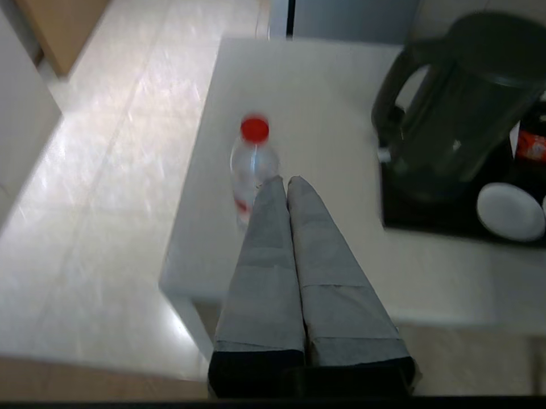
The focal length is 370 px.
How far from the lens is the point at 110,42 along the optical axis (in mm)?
2129

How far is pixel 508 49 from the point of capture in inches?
17.69

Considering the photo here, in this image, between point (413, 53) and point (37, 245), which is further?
point (37, 245)

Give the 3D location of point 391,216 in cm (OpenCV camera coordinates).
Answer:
(18.5, 1.9, 58.9)

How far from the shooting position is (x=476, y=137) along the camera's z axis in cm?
49.5

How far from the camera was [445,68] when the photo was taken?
46.5cm

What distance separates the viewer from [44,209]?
1.527 meters

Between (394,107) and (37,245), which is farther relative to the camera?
(37,245)

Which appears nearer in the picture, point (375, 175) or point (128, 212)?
point (375, 175)

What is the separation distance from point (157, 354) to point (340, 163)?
97.0cm

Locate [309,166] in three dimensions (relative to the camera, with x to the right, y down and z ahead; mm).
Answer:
(63, -66, 650)

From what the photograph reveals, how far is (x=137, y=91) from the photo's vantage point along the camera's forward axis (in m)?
1.918

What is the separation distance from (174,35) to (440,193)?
2.050 metres

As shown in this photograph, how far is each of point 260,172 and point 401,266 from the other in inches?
10.51

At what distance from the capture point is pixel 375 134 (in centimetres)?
69.3

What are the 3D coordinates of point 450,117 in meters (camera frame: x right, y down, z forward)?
(0.230, -0.112, 0.490)

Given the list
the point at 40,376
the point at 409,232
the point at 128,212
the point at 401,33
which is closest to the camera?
the point at 409,232

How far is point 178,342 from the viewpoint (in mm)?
1257

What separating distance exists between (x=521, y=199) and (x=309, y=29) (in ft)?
5.694

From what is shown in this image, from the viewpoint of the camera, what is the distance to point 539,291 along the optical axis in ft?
1.771

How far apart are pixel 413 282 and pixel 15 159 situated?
165.1 centimetres

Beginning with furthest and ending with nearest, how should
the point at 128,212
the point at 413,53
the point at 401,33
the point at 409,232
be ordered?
the point at 401,33 → the point at 128,212 → the point at 409,232 → the point at 413,53

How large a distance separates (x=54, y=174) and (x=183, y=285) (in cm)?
141.2
